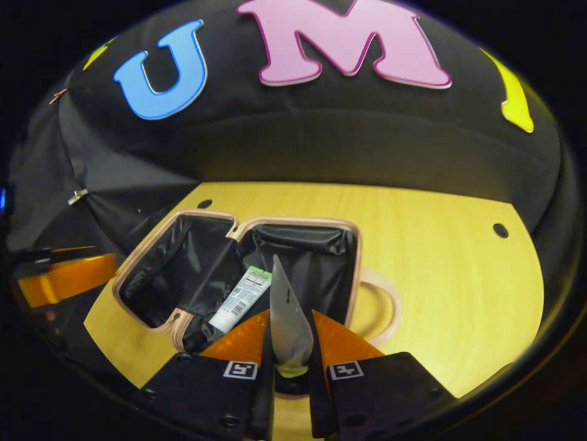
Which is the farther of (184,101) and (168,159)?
(168,159)

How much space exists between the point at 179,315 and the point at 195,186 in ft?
2.020

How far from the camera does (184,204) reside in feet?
2.106

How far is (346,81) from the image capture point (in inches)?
10.69

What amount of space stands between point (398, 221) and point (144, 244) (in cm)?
60.7

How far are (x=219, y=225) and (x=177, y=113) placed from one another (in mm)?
367

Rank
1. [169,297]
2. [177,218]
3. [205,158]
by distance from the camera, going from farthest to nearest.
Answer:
[205,158]
[177,218]
[169,297]

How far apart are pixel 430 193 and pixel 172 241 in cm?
70.3

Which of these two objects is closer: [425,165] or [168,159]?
[425,165]

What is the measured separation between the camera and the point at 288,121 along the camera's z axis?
1.260ft

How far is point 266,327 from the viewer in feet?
0.339

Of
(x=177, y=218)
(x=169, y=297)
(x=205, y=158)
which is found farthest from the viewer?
(x=205, y=158)

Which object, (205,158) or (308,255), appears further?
(205,158)

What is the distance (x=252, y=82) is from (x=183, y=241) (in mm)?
421

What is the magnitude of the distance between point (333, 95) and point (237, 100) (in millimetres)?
208

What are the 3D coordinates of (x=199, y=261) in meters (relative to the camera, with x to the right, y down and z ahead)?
(-0.174, 0.085, 0.328)

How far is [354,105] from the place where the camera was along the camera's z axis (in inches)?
12.40

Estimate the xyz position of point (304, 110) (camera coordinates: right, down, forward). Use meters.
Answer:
(0.024, -0.261, 0.352)

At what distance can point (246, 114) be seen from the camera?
383 millimetres

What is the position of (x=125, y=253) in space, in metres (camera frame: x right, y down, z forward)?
(-0.736, 0.159, 0.613)

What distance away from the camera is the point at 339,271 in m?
0.320

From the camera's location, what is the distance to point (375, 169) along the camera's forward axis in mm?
448

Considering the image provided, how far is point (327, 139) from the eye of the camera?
1.334 ft
